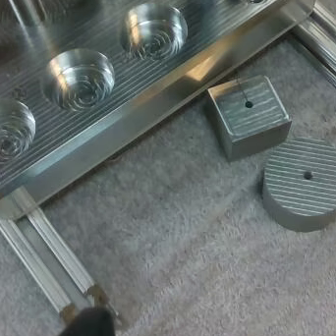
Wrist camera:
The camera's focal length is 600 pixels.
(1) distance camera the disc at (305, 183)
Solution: The disc at (305, 183) sits about 34.0 cm away.
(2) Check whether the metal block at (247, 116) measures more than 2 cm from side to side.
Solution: yes
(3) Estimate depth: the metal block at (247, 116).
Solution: About 35.8 cm from the camera.
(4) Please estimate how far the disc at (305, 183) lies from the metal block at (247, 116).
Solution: It comes to 5.4 cm.
